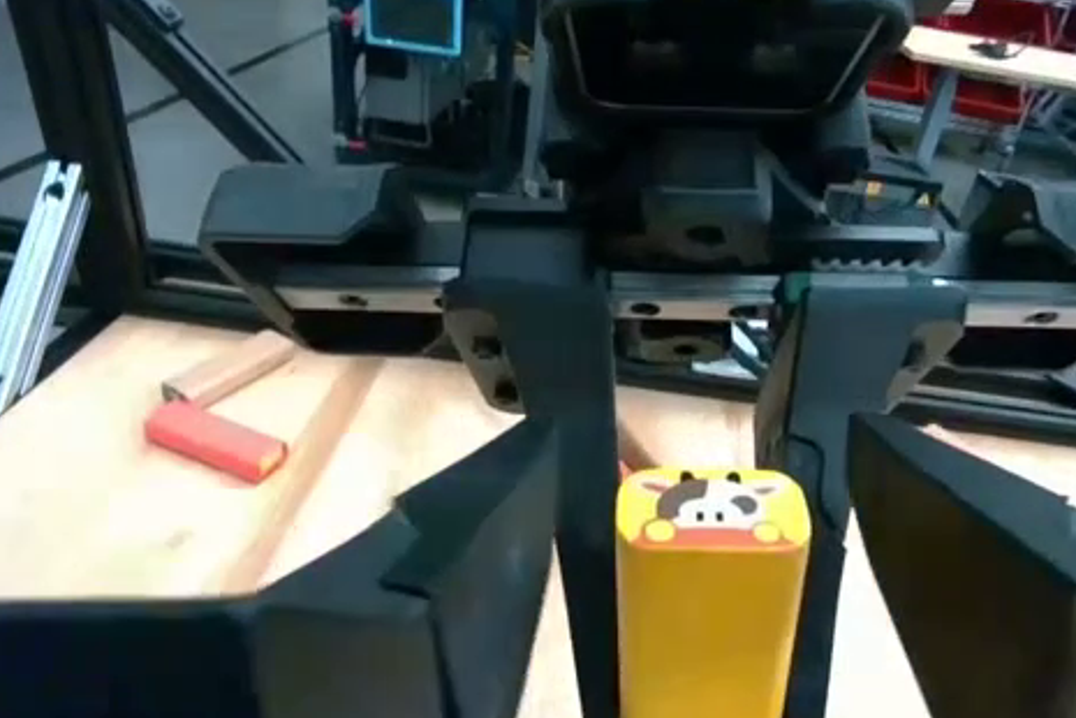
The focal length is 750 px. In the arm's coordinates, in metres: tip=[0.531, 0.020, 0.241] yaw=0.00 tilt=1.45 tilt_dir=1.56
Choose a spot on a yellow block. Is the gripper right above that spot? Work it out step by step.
Yellow block: pixel (711, 522)
Where the gripper would land: below the image
Offset right in the image ~ 0.001 m
Offset up in the image ~ -0.014 m, ignoring height (the point only appears above the landing spot because of the viewpoint)
Image right, in the arm's axes = (cos(yaw), sin(yaw)) = (cos(0.00), sin(0.00)) = (1.000, 0.000)
Image up, in the arm's axes = (-sin(yaw), cos(yaw)) = (0.000, 1.000)
Move = offset right * image right + offset up * image up = 0.001 * (1.000, 0.000) + (-0.014) * (0.000, 1.000) = (0.001, -0.014) m
Target = tip + move = (0.531, 0.020) + (0.001, -0.014) = (0.532, 0.006) m
Length of the move = sqrt(0.001**2 + (-0.014)**2) = 0.014 m
Lined up (within 0.02 m)? 0.014 < 0.02, so yes
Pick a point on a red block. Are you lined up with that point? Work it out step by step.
Red block: pixel (188, 429)
Where the gripper would land: below the image
Offset right in the image ~ -0.229 m
Offset up in the image ~ 0.240 m
Image right, in the arm's axes = (cos(yaw), sin(yaw)) = (cos(0.00), sin(0.00)) = (1.000, 0.000)
Image up, in the arm's axes = (-sin(yaw), cos(yaw)) = (0.000, 1.000)
Move = offset right * image right + offset up * image up = -0.229 * (1.000, 0.000) + 0.240 * (0.000, 1.000) = (-0.229, 0.240) m
Target = tip + move = (0.531, 0.020) + (-0.229, 0.240) = (0.302, 0.260) m
Length of the move = sqrt((-0.229)**2 + 0.240**2) = 0.332 m
Lined up (within 0.02 m)? 0.332 >= 0.02, so no
